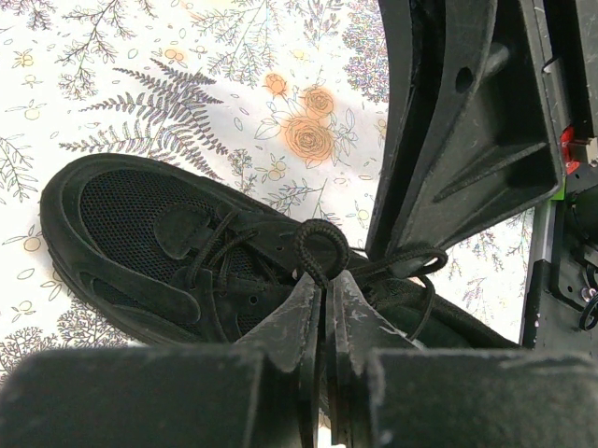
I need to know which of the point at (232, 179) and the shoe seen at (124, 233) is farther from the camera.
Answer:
The point at (232, 179).
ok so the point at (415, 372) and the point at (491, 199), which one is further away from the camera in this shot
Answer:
The point at (491, 199).
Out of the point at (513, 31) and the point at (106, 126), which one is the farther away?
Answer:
The point at (106, 126).
